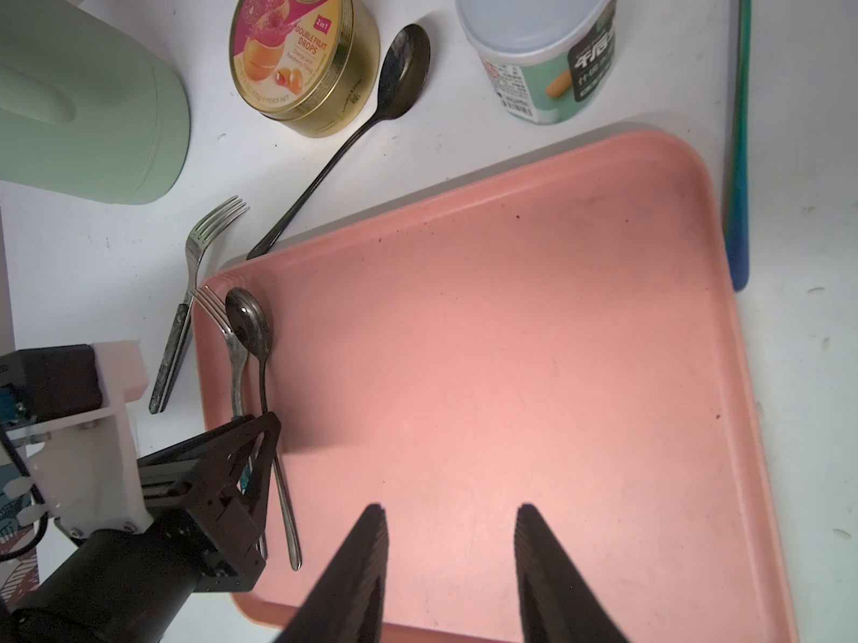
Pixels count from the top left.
wrist frame vert delta from the gripper axis to the spoon seen at (406, 63): 12.0 cm up
the spoon seen at (406, 63) depth along approach from the gripper tips: 20.0 cm
Hand cam up/down from the gripper's centerline for the fork seen at (223, 215): up
the spoon seen at (406, 63) lateral side vs the fingertips: left
left or right from the gripper to the pink tray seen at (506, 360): right
lateral correction for the fork seen at (223, 215): left
